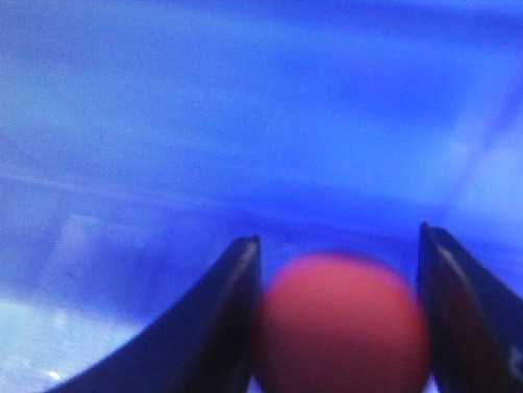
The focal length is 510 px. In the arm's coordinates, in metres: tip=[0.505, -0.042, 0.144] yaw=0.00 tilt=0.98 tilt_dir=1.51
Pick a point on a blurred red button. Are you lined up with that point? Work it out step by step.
Blurred red button: pixel (342, 325)
Spot straight below the gripper: (343, 272)
Error right in the picture: about -0.002 m
Error up in the picture: about -0.015 m
Picture right, in the arm's axes = (cos(yaw), sin(yaw)) = (cos(0.00), sin(0.00)) = (1.000, 0.000)
Picture up, in the arm's axes = (-sin(yaw), cos(yaw)) = (0.000, 1.000)
Move = error right * picture right + error up * picture up = -0.002 * (1.000, 0.000) + (-0.015) * (0.000, 1.000) = (-0.002, -0.015) m
Target = tip + move = (0.505, -0.042) + (-0.002, -0.015) = (0.503, -0.057) m
Length of the move = sqrt((-0.002)^2 + (-0.015)^2) = 0.015 m
Lined up (within 0.02 m)? 0.015 < 0.02, so yes
